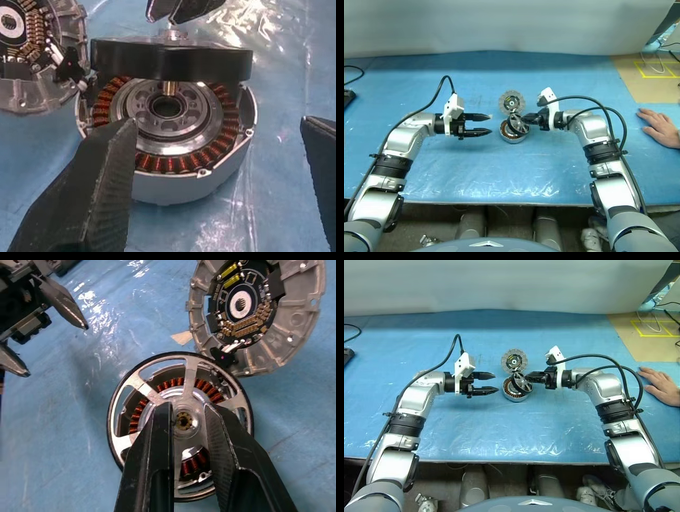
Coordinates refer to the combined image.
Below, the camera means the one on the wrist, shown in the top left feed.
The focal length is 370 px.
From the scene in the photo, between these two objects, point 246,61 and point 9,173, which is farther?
point 9,173

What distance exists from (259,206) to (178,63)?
0.089 m

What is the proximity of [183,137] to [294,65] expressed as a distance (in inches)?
5.06

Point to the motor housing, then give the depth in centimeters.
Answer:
(169,141), 17.5 centimeters

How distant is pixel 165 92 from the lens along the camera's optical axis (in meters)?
0.187

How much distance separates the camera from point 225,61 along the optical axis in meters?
0.153

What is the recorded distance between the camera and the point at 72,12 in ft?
0.634

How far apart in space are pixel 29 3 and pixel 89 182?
0.137 meters

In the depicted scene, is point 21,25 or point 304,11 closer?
point 21,25

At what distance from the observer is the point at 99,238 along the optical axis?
0.225 feet

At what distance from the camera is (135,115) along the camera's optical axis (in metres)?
0.181

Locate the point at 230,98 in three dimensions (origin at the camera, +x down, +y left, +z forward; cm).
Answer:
(-1.5, -3.3, 19.2)

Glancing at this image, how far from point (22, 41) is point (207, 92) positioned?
96mm

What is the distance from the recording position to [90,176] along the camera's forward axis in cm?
7.3

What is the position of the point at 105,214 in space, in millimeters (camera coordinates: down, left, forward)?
(17, 12, 73)

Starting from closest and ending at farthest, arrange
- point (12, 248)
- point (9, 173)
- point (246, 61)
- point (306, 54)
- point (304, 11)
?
point (12, 248)
point (246, 61)
point (9, 173)
point (306, 54)
point (304, 11)

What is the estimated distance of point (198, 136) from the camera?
6.98 inches

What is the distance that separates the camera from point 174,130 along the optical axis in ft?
0.587
